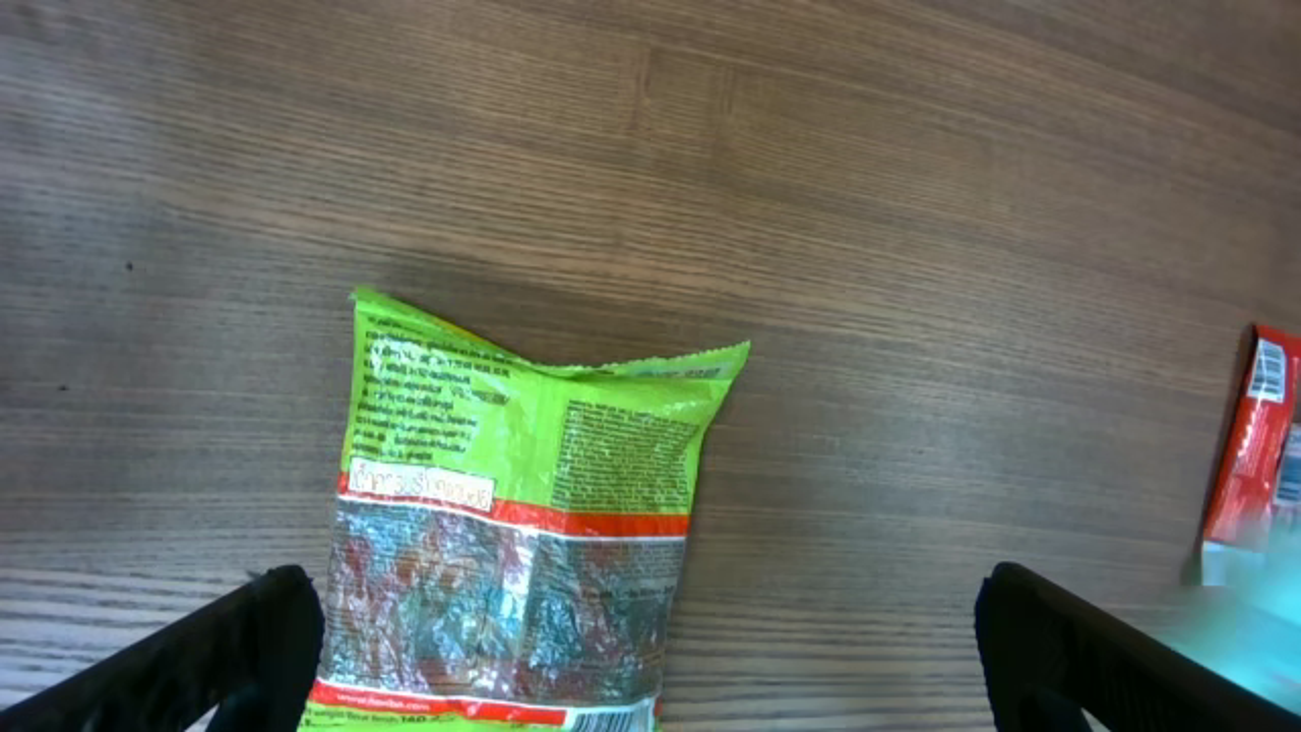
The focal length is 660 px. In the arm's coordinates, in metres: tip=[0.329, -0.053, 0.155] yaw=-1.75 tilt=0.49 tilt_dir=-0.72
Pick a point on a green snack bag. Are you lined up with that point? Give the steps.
Green snack bag: pixel (517, 470)
Spot straight below the gripper: (543, 450)
Offset right in the image ≈ -0.009 m
Offset up in the image ≈ -0.008 m
Image right, in the arm's axes = (cos(yaw), sin(yaw)) = (cos(-1.75), sin(-1.75)) = (-0.178, -0.984)
Image up, in the arm's axes = (-sin(yaw), cos(yaw)) = (0.984, -0.178)
Move = offset right · image right + offset up · image up = -0.009 · (-0.178, -0.984) + (-0.008) · (0.984, -0.178) = (-0.006, 0.010) m
Target = tip + move = (0.329, -0.053) + (-0.006, 0.010) = (0.323, -0.043) m
Length of the move = √((-0.006)² + 0.010²) = 0.012 m
Lined up (within 0.02 m)? 0.012 < 0.02, so yes
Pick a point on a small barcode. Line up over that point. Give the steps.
Small barcode: pixel (1267, 389)
Spot straight below the gripper: (543, 450)
Offset right in the image ≈ 0.403 m
Offset up in the image ≈ 0.014 m
Image right, in the arm's axes = (cos(yaw), sin(yaw)) = (cos(-1.75), sin(-1.75)) = (-0.178, -0.984)
Image up, in the arm's axes = (-sin(yaw), cos(yaw)) = (0.984, -0.178)
Move = offset right · image right + offset up · image up = 0.403 · (-0.178, -0.984) + 0.014 · (0.984, -0.178) = (-0.058, -0.399) m
Target = tip + move = (0.329, -0.053) + (-0.058, -0.399) = (0.271, -0.452) m
Length of the move = √((-0.058)² + (-0.399)²) = 0.403 m
Lined up before the move (within 0.02 m)? 0.403 ≥ 0.02, so no
